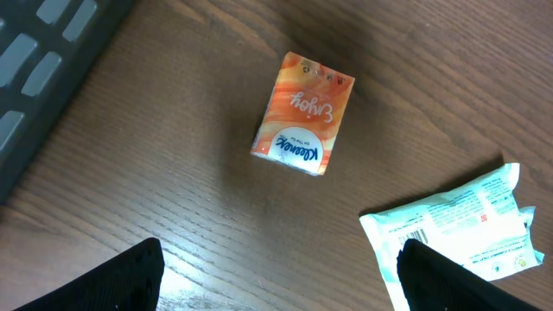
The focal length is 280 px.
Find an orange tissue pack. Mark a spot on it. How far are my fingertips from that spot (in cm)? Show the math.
Where the fingertips would meet: at (275, 255), depth ≈ 9.5 cm
Orange tissue pack: at (295, 141), depth ≈ 19.0 cm
Forward = object depth - fingertip depth = 19.0 - 9.5 = 9.5 cm
Right of the fingertips ≈ 1.2 cm
Down from the fingertips ≈ -4.3 cm
Distance = sqrt(forward^2 + right^2 + down^2) = sqrt(9.5^2 + 1.2^2 + (-4.3)^2) = 10.5 cm
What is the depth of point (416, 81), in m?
0.24
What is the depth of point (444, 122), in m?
0.24
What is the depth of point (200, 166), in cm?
20.8
